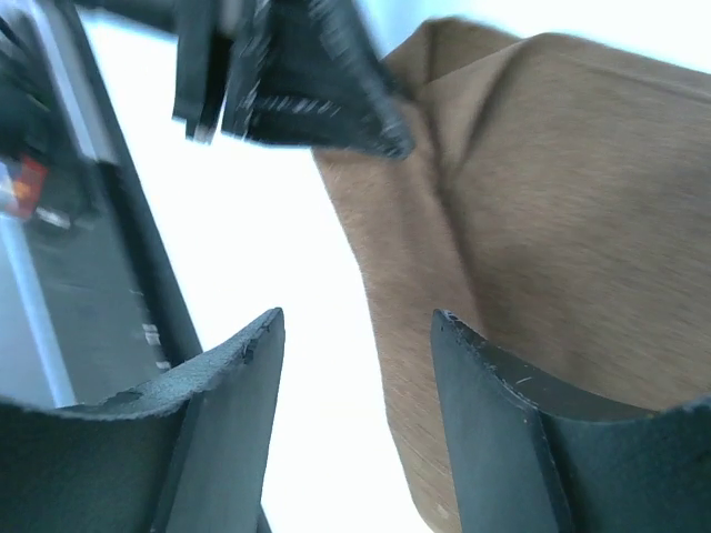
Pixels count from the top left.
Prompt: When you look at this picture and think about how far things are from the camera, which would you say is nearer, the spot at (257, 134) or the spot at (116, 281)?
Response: Between the spot at (257, 134) and the spot at (116, 281), the one that comes first in depth is the spot at (257, 134).

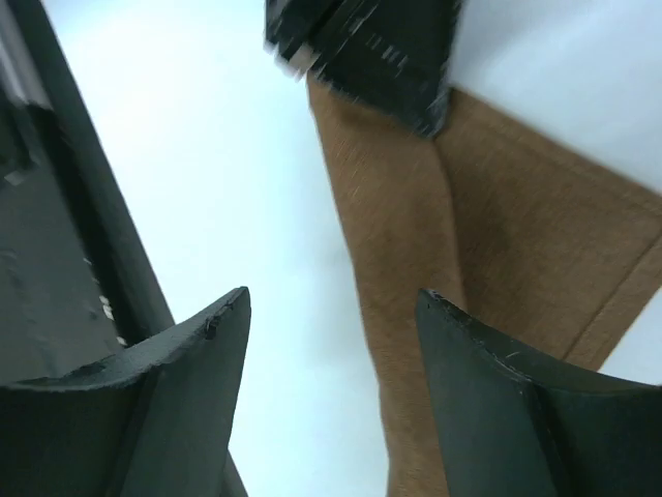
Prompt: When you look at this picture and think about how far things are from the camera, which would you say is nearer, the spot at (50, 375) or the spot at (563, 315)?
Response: Between the spot at (50, 375) and the spot at (563, 315), the one that comes first in depth is the spot at (563, 315).

